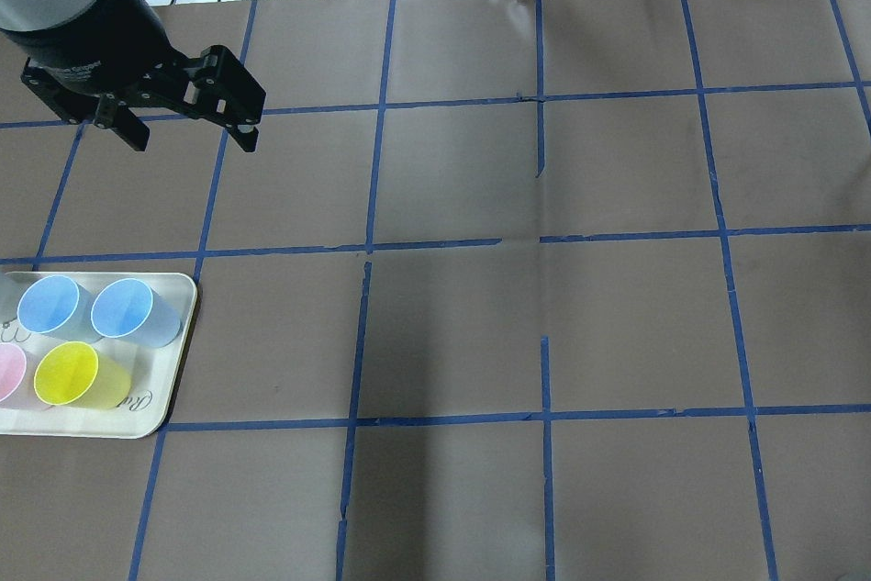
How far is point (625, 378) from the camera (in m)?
0.800
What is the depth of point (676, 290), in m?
0.842
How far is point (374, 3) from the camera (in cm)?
108.8
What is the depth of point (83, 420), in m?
0.810
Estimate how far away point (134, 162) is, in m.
0.984
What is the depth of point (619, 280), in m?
0.854
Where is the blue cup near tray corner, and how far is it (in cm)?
(128, 309), 83.3 cm
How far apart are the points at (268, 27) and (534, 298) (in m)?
0.664
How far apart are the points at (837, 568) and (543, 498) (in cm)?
32.9
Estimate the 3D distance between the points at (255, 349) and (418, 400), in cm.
22.9
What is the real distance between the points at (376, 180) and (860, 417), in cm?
71.2
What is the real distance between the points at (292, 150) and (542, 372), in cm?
50.9
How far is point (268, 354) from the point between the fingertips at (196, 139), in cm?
38.8
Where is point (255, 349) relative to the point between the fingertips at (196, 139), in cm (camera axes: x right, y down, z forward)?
-8.4, 22.0, 31.0
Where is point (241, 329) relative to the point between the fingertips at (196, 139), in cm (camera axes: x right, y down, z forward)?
-11.0, 19.7, 32.8
